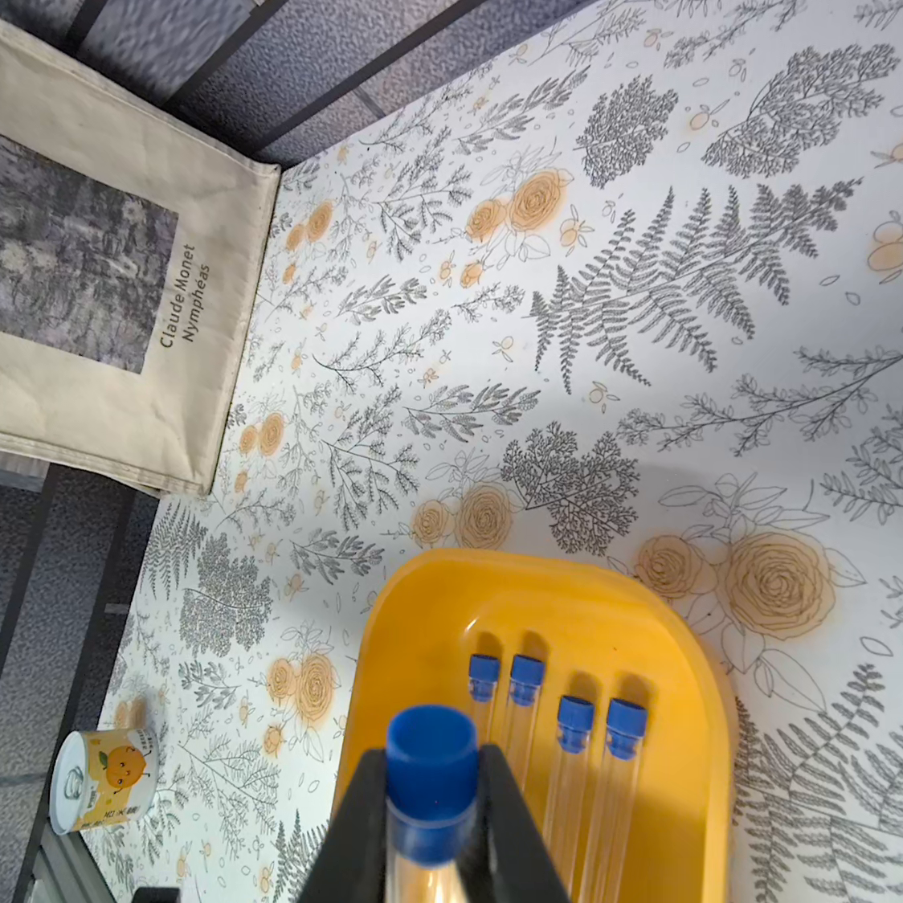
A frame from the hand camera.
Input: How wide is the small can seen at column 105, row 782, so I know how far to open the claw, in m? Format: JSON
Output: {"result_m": 0.090}
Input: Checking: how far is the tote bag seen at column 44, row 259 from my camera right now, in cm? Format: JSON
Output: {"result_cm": 48.7}
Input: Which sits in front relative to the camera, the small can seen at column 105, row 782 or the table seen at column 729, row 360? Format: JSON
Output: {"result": "table"}
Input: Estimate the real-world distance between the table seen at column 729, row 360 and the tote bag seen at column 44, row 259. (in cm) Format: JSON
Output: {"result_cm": 55.4}
